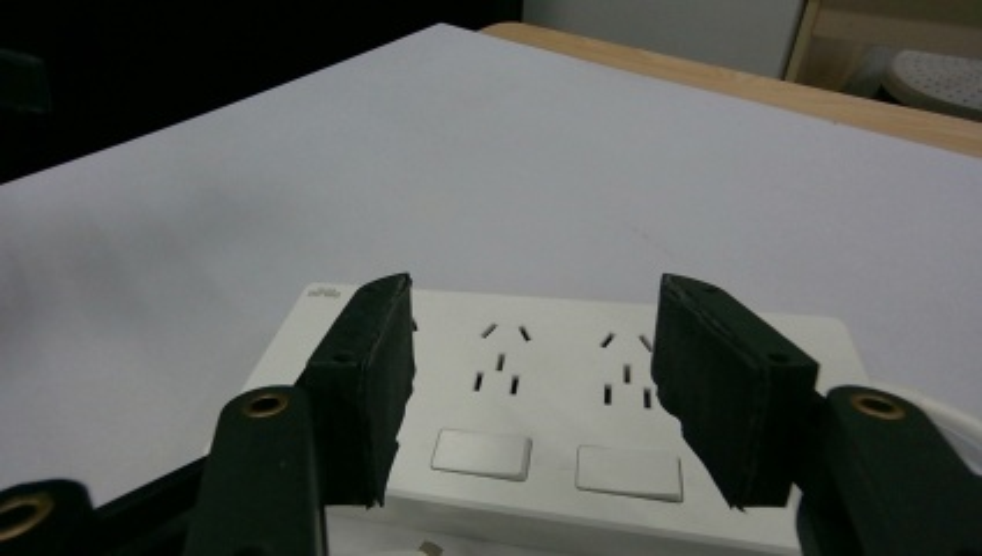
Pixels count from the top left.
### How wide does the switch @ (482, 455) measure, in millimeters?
12 mm.

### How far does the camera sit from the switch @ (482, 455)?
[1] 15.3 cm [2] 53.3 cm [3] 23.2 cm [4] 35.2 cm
[1] 15.3 cm

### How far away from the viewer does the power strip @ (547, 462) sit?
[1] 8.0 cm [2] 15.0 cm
[2] 15.0 cm

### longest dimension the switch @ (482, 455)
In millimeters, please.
29 mm.

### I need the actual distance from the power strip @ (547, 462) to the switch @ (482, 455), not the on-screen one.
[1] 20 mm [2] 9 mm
[1] 20 mm

